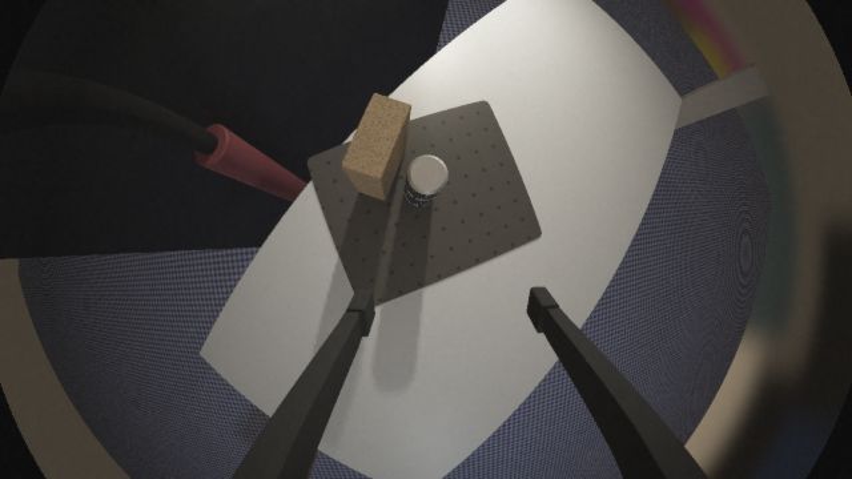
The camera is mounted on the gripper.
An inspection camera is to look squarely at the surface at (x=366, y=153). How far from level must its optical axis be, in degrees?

90

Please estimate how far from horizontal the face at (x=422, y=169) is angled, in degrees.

0

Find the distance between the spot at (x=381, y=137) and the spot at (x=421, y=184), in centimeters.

8

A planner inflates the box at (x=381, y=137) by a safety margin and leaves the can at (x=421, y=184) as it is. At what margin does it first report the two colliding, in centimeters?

2

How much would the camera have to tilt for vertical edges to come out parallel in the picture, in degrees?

84

